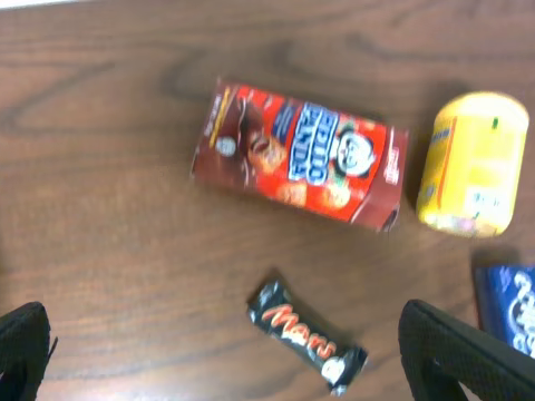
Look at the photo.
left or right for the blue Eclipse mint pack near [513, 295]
Right
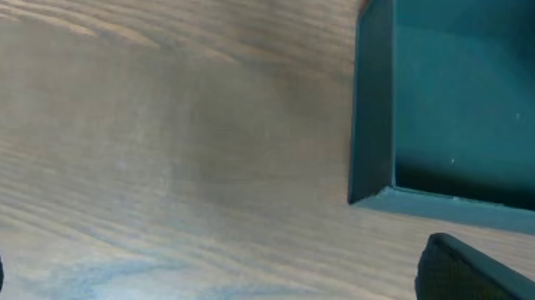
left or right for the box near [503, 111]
Right
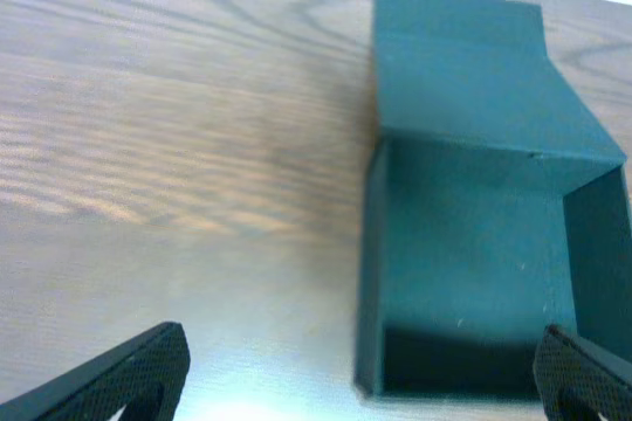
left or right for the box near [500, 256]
Right
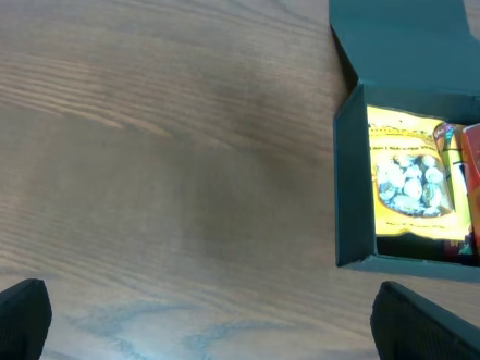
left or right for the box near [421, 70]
Right
